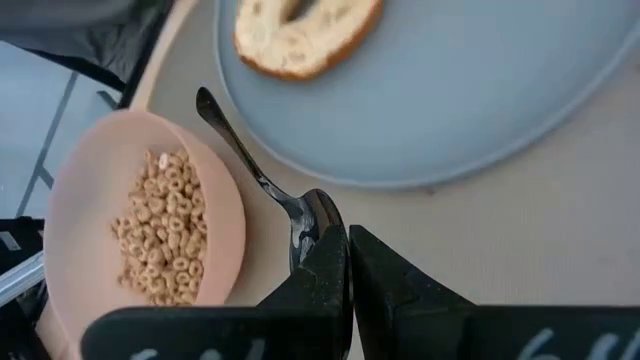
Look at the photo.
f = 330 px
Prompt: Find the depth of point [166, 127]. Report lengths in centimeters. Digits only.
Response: 22.4

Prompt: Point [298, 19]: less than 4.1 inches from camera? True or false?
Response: false

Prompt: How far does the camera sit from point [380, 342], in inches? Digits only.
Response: 2.7

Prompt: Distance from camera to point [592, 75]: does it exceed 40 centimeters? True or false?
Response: false

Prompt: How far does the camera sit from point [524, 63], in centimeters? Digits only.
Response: 17.1

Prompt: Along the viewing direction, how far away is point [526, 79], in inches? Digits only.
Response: 6.7

